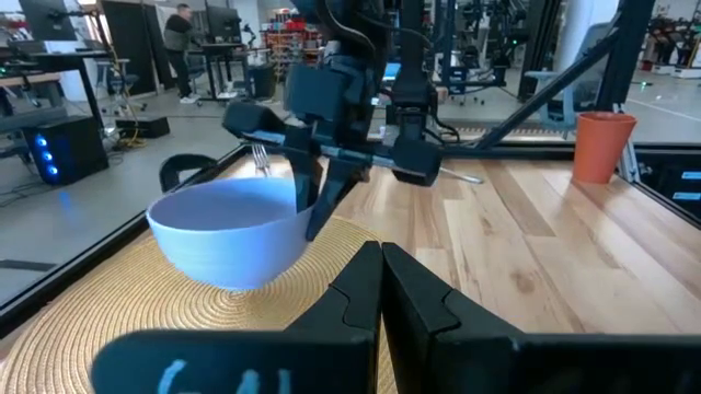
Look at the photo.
Prompt: How do the surface at <30, 59> and the surface at <450, 194> compare, which is closer to the camera? Tell me briefly.
Response: It's the surface at <450, 194>.

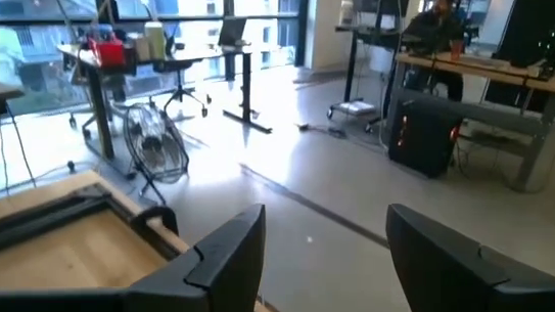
Prompt: How do the surface at <308, 136> and the surface at <182, 23> compare, which is closer to the camera? Tell me briefly.
Response: It's the surface at <308, 136>.

